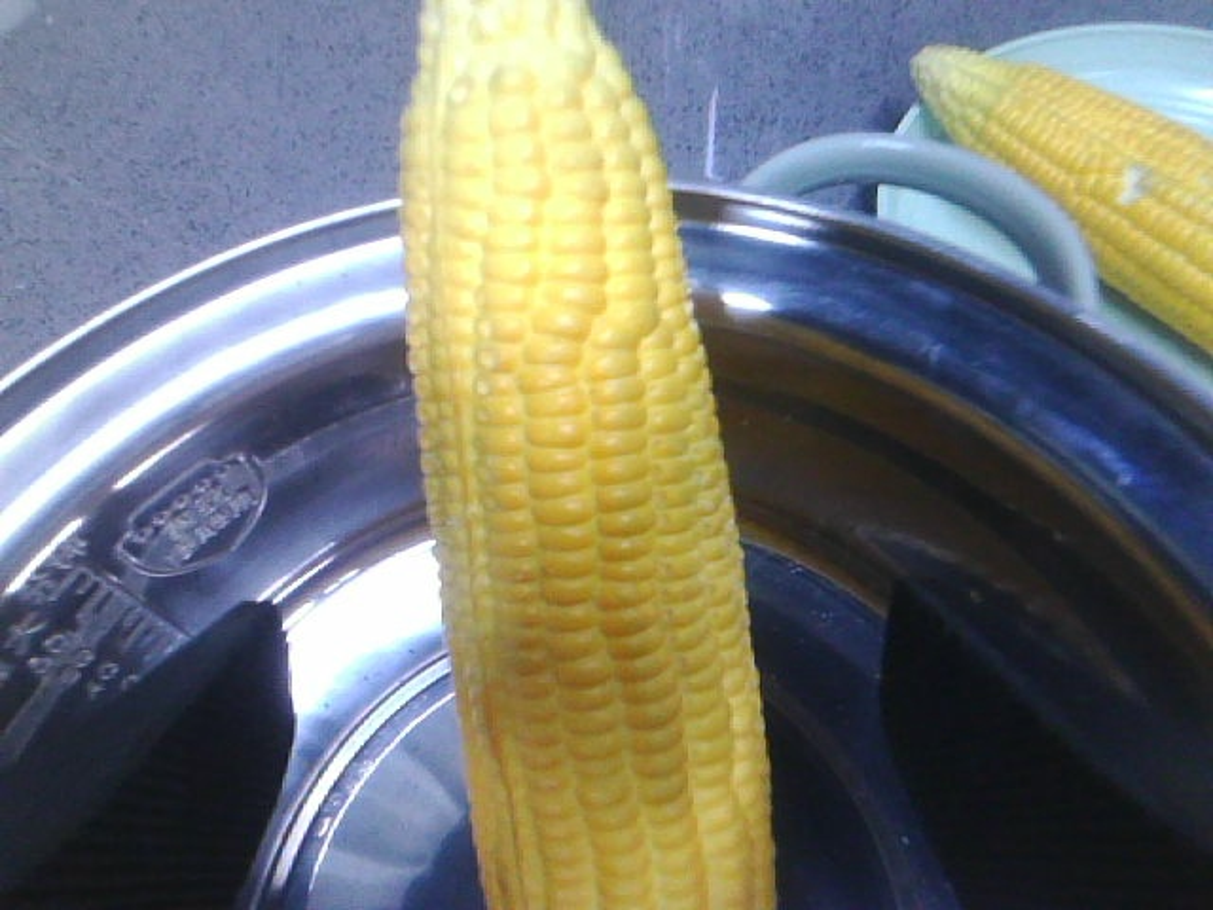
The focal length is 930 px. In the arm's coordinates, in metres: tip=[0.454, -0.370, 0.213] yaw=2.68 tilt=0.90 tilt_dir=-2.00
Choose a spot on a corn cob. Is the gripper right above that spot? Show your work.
Corn cob: pixel (582, 522)
Going straight down, the gripper lands at: (585, 651)
Gap right in the picture ≈ 0.000 m
Gap up in the picture ≈ 0.012 m
Picture right, in the arm's axes = (cos(yaw), sin(yaw)) = (cos(2.68), sin(2.68)) = (-0.895, 0.445)
Picture up, in the arm's axes = (-sin(yaw), cos(yaw)) = (-0.445, -0.895)
Move = gap right * picture right + gap up * picture up = 0.000 * (-0.895, 0.445) + 0.012 * (-0.445, -0.895) = (-0.005, -0.011) m
New position = tip + move = (0.454, -0.370) + (-0.005, -0.011) = (0.449, -0.381) m
Length of the move = sqrt((-0.005)^2 + (-0.011)^2) = 0.012 m
Lined up (within 0.02 m)? 0.012 < 0.02, so yes
